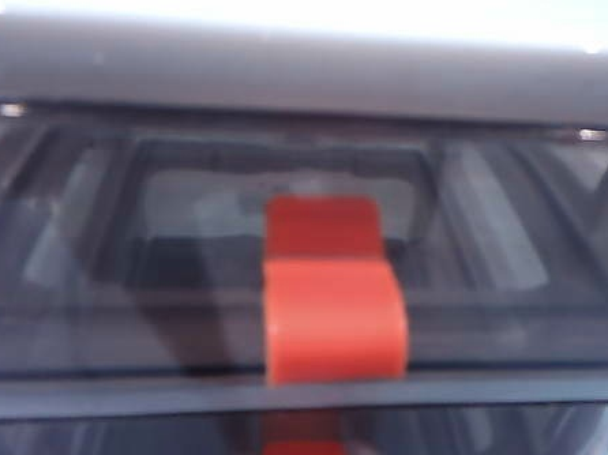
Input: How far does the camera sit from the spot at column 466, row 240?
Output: 9.8 cm
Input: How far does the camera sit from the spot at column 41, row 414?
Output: 11.1 cm
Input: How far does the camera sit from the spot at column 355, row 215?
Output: 9.2 cm
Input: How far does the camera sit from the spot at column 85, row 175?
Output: 8.9 cm
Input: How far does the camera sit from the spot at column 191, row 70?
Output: 8.0 cm
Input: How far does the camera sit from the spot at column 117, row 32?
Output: 7.8 cm
